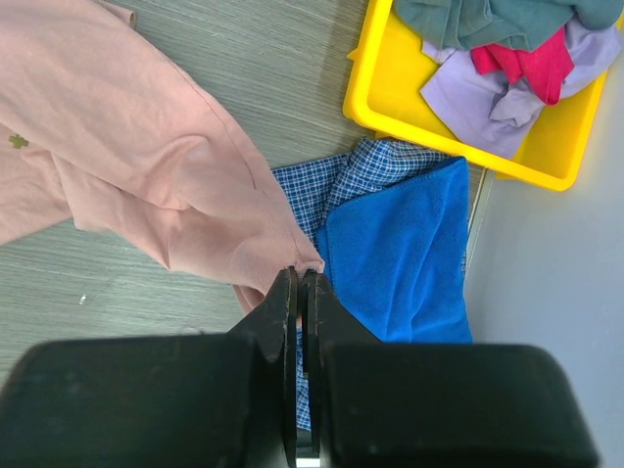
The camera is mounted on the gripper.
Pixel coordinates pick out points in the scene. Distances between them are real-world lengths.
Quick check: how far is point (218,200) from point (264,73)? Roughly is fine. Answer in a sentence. Point (218,200) and point (264,73) are 15 centimeters apart.
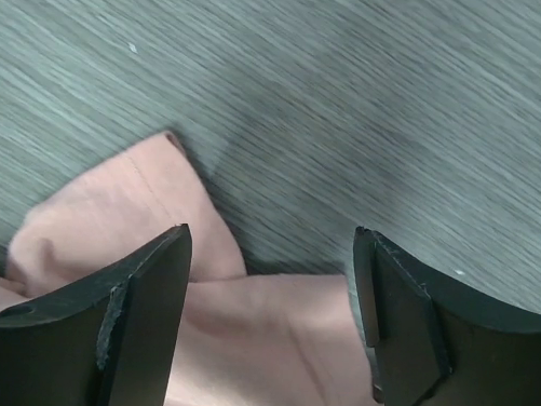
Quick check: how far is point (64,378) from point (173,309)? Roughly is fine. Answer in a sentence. Point (64,378) and point (173,309) are 6 centimeters apart.
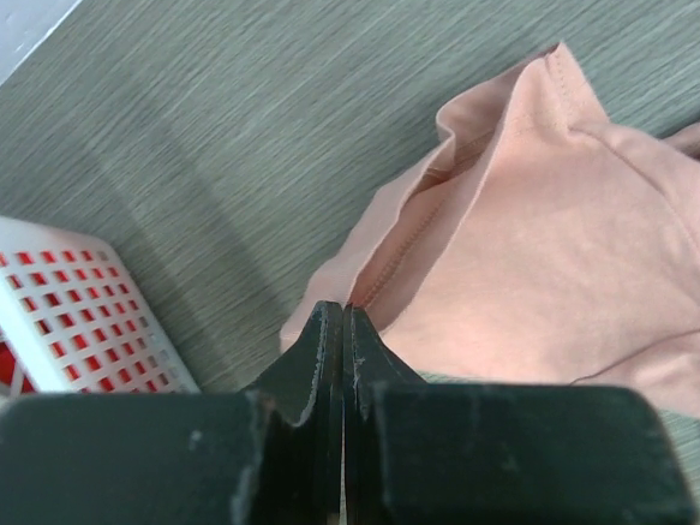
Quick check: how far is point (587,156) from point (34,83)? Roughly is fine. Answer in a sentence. Point (587,156) and point (34,83) are 30 centimeters apart.
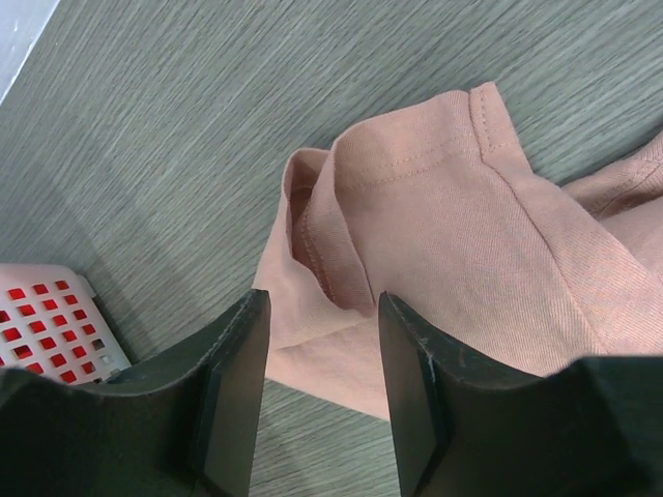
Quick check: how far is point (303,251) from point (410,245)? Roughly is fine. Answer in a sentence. Point (303,251) and point (410,245) are 5 centimeters apart.
